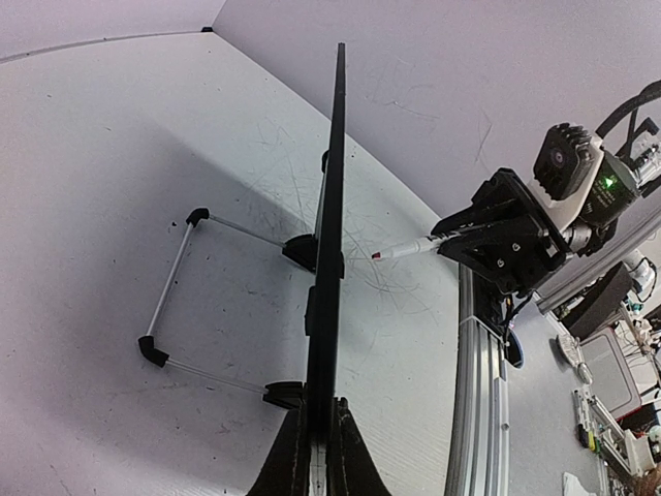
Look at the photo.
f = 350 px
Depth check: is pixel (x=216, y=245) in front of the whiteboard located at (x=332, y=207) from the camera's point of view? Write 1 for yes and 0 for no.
0
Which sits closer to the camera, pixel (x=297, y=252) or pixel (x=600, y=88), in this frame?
pixel (x=297, y=252)
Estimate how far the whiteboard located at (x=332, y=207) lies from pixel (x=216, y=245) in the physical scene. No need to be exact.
25 cm
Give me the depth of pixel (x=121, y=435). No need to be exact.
18 cm
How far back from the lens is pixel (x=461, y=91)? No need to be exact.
61 cm
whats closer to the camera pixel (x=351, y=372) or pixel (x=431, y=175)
pixel (x=351, y=372)
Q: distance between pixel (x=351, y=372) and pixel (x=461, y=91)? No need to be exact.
57 cm
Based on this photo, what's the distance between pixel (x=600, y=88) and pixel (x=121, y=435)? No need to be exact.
87 cm
